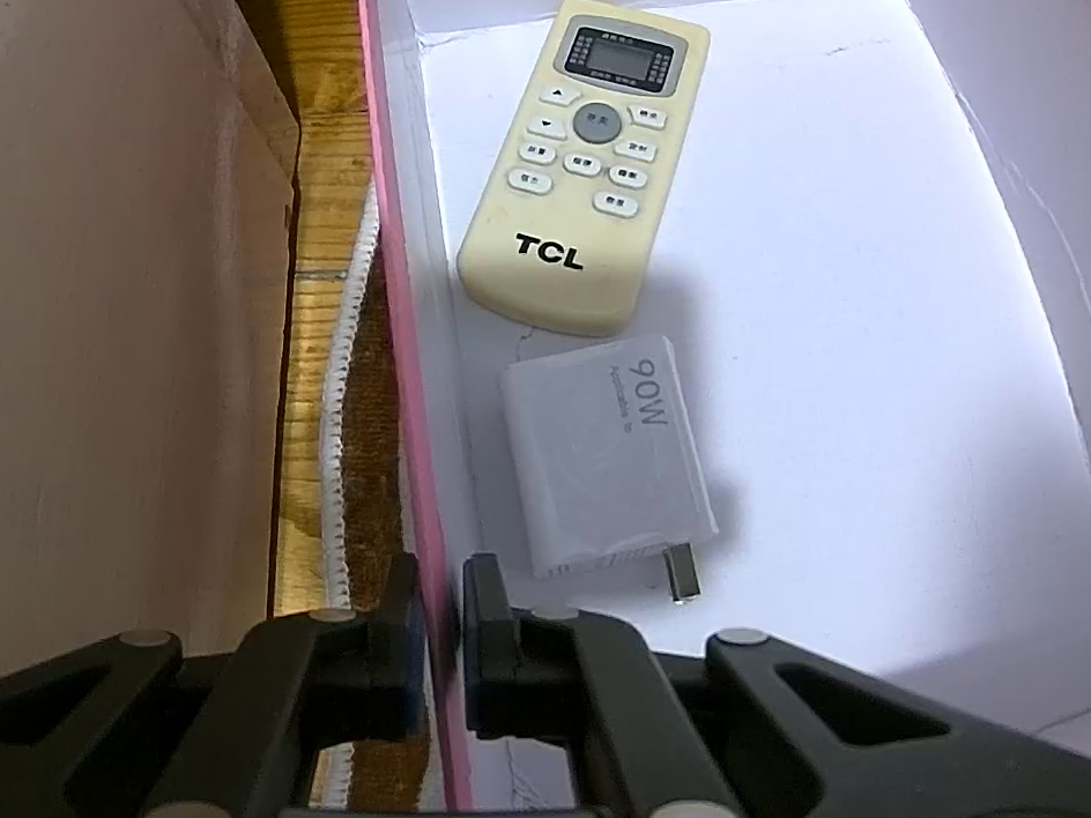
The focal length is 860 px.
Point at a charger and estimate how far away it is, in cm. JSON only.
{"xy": [607, 466], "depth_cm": 21.6}
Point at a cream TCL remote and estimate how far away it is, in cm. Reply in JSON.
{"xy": [562, 231], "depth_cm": 24.9}
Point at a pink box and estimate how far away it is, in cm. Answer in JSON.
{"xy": [966, 288], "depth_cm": 23.6}
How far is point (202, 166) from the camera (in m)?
0.21
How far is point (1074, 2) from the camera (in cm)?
17.5
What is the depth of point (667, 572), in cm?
21.9
